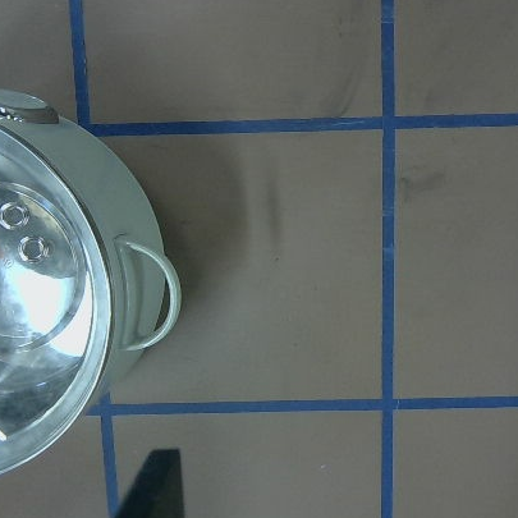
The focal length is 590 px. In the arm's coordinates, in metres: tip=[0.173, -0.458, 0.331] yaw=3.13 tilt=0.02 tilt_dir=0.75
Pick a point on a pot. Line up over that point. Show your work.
Pot: at (36, 270)
Going straight down, the gripper lands at: (335, 265)
Offset right in the picture ≈ -0.220 m
Offset up in the picture ≈ 0.008 m
Picture right, in the arm's axes = (cos(yaw), sin(yaw)) = (cos(3.13), sin(3.13)) = (-1.000, 0.012)
Picture up, in the arm's axes = (-sin(yaw), cos(yaw)) = (-0.012, -1.000)
Move = offset right × picture right + offset up × picture up = -0.220 × (-1.000, 0.012) + 0.008 × (-0.012, -1.000) = (0.220, -0.011) m
Goal = tip + move = (0.173, -0.458) + (0.220, -0.011) = (0.393, -0.469) m
Length of the move = √(0.220² + (-0.011)²) = 0.220 m
Already lined up (within 0.02 m)? 0.220 ≥ 0.02, so no
